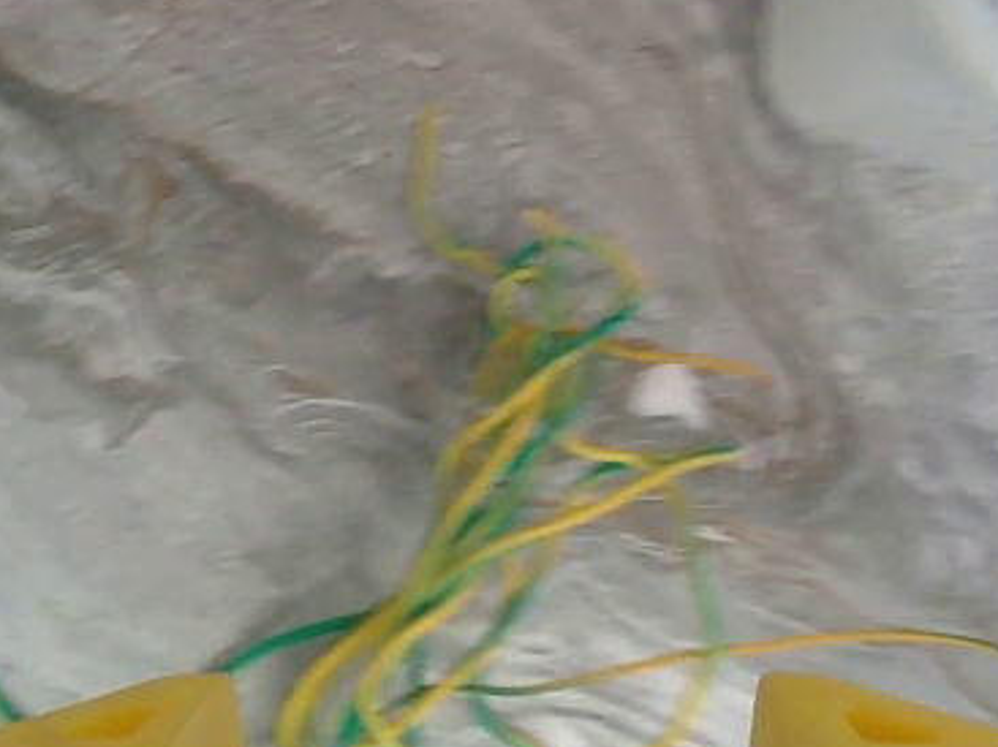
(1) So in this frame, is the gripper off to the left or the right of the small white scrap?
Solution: left
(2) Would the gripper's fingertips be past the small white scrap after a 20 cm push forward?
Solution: Yep
